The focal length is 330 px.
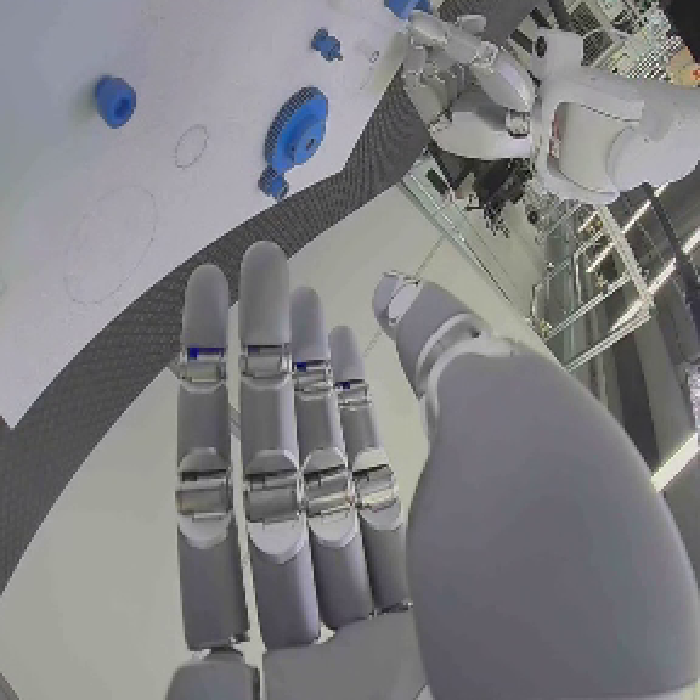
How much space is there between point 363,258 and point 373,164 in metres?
0.487

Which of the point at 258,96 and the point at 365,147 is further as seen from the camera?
the point at 365,147

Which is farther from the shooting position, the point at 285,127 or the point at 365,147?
the point at 365,147

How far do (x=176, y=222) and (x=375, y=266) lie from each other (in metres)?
0.843

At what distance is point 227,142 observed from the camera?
0.214m

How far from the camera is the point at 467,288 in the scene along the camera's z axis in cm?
115.5

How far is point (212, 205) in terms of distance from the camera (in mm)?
249

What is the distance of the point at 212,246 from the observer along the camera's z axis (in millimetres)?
296

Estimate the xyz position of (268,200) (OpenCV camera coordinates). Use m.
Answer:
(-0.085, -0.120, 0.325)

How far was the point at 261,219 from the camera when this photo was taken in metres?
0.349

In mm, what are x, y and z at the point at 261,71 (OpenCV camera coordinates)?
(-63, -143, 189)

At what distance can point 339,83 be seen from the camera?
26.9 centimetres

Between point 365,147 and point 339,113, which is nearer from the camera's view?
point 339,113

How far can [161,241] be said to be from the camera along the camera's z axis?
22.2 centimetres

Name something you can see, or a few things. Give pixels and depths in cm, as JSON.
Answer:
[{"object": "blue gear", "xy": [300, 122], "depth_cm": 24.6}]

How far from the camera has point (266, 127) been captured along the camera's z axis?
23.9 cm

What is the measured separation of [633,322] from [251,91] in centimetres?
141.9

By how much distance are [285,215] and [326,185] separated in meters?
0.078
